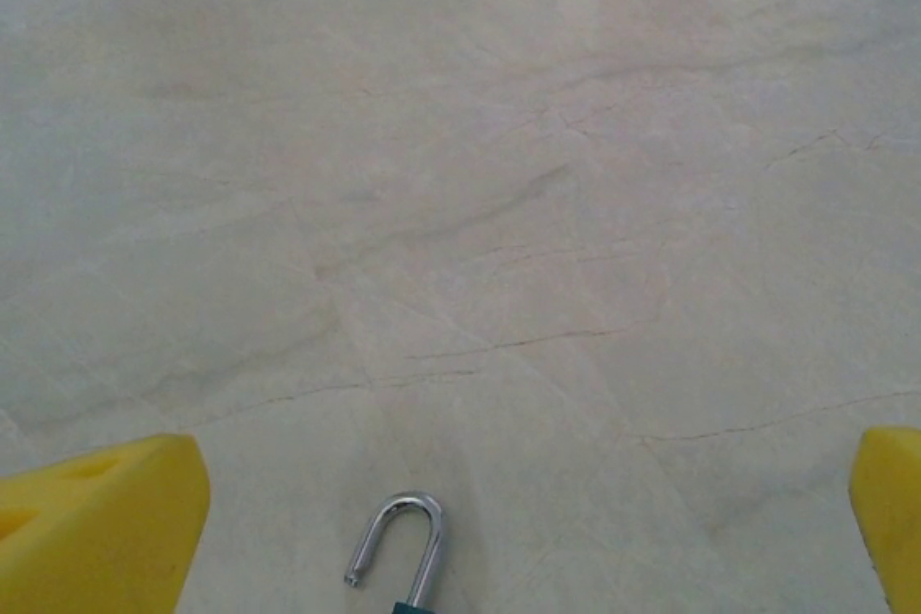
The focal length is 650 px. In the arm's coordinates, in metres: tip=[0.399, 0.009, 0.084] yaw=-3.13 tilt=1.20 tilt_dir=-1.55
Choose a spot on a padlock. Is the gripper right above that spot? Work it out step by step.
Padlock: pixel (413, 500)
Spot straight below the gripper: (541, 592)
Gap right in the image ≈ -0.031 m
Gap up in the image ≈ 0.020 m
Image right, in the arm's axes = (cos(yaw), sin(yaw)) = (cos(-3.13), sin(-3.13)) = (-1.000, -0.012)
Image up, in the arm's axes = (-sin(yaw), cos(yaw)) = (0.012, -1.000)
Move = gap right * image right + gap up * image up = -0.031 * (-1.000, -0.012) + 0.020 * (0.012, -1.000) = (0.031, -0.020) m
New position = tip + move = (0.399, 0.009) + (0.031, -0.020) = (0.430, -0.011) m
Length of the move = sqrt(0.031^2 + (-0.020)^2) = 0.037 m
Lined up (within 0.02 m)? 0.037 >= 0.02, so no
